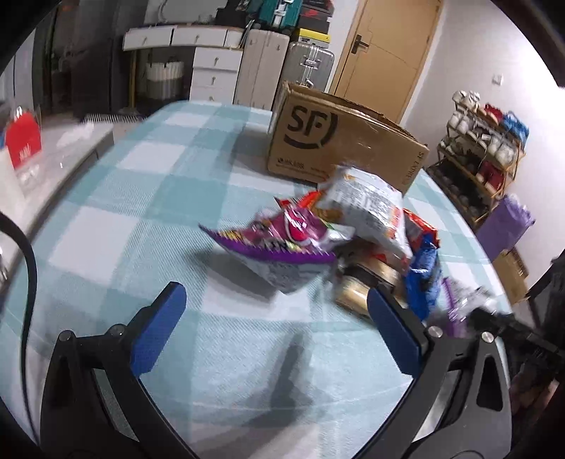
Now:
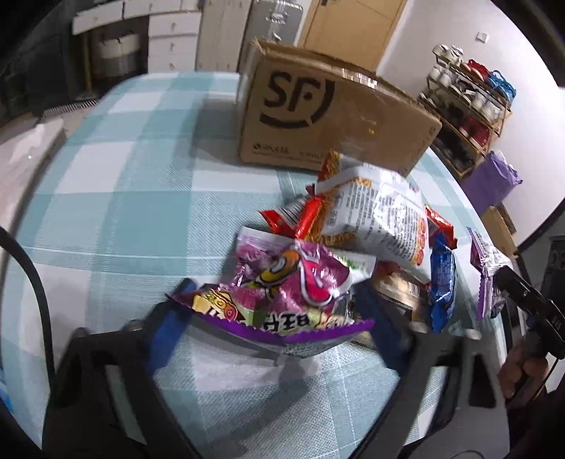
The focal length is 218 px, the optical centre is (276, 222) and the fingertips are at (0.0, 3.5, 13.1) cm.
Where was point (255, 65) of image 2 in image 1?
[283, 101]
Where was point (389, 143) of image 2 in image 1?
[382, 163]
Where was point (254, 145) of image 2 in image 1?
[278, 159]
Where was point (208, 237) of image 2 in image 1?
[236, 212]
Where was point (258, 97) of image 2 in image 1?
[283, 123]
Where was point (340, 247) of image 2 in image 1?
[330, 221]
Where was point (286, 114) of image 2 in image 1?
[302, 137]
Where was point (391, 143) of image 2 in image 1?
[383, 164]
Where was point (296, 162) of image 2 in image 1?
[309, 176]
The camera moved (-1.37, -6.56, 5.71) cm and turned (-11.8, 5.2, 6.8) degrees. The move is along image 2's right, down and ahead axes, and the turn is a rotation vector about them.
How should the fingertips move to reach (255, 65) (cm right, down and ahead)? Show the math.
Same point in image 1: (283, 101)
Lens distortion: too large to triangulate
Depth ≈ 15.2 cm
Right of the camera ≈ -1.8 cm
Down from the camera ≈ -13.6 cm
Offset = (right, down, depth) - fingertips = (-1.8, -13.6, 15.2) - (0.0, 3.5, 13.1) = (-1.8, -17.1, 2.1) cm
If I closed now, would that point be between the fingertips? no
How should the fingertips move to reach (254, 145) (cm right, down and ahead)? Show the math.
Same point in image 1: (278, 159)
Lens distortion: small
Without the rotation = (278, 159) rotated by (11.8, -5.2, -6.8) degrees = (246, 108)
Parallax in y = 108 - 145 = -37 px
Pixels from centre = 108 - 222 = -114 px
Depth = (focal length × move down - pixels from centre × move ahead) / parallax = (218 × (-6.56) - (-114) × 5.71) / (-37) = (-1430.08 - (-650.94)) / (-37) = -779.14 / (-37) = 21.1 cm
Right of the camera ≈ -2.3 cm
Down from the camera ≈ -7.8 cm
Offset = (right, down, depth) - fingertips = (-2.3, -7.8, 21.1) - (0.0, 3.5, 13.1) = (-2.3, -11.3, 8.0) cm
If I closed now, would that point be between the fingertips? no
